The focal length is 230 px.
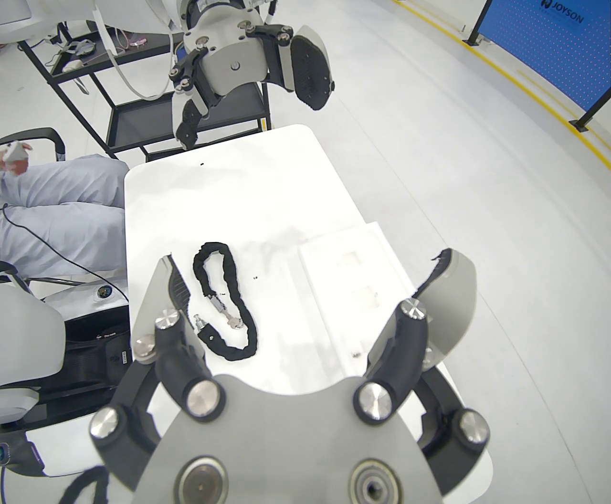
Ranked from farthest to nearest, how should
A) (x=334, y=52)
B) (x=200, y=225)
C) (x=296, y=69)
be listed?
(x=334, y=52)
(x=200, y=225)
(x=296, y=69)

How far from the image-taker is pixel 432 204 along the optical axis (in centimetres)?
133.6

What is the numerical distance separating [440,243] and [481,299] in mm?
338

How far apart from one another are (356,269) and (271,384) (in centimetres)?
29.0

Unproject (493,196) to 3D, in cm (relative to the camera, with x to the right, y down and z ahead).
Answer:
(122.2, -29.4, 136.9)

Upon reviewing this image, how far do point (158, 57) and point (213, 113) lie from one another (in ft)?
5.87

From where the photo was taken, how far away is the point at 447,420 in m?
0.07

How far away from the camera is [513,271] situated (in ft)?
3.78

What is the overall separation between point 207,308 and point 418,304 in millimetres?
503

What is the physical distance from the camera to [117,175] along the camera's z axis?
83.7cm

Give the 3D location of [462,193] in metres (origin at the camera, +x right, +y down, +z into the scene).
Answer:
(1.017, -0.309, 1.375)

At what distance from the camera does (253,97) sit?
116.8 cm

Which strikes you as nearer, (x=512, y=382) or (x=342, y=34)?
(x=512, y=382)

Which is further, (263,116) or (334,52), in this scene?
(334,52)

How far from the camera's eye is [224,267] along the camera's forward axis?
51.9 cm

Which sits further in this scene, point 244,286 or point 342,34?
point 342,34

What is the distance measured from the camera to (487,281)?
112.7cm

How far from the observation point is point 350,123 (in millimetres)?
1643

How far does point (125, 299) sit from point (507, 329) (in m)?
1.62

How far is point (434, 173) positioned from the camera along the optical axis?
56.68 inches

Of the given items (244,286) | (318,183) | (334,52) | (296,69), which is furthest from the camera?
(334,52)

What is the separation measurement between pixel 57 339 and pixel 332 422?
2.226 feet

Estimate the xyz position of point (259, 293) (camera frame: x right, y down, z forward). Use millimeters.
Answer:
(-89, 114, 516)
